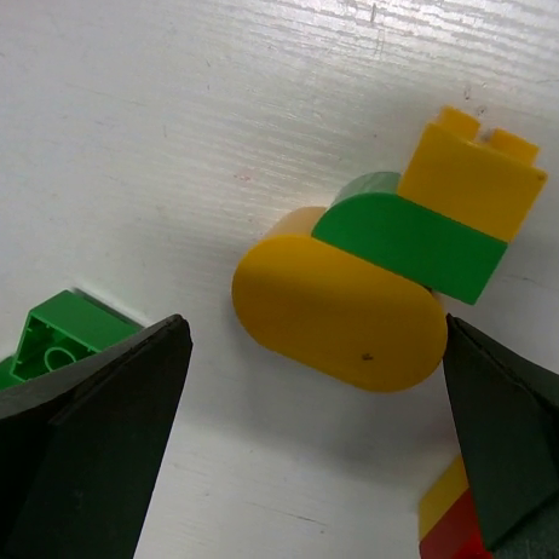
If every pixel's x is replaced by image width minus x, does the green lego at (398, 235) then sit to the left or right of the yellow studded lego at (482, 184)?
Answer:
Right.
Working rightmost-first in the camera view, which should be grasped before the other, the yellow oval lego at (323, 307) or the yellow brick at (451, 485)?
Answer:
The yellow brick.
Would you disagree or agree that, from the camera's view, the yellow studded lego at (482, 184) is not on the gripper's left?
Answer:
Agree.
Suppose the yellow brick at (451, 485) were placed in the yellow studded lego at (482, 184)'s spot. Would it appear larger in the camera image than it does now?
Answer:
Yes.
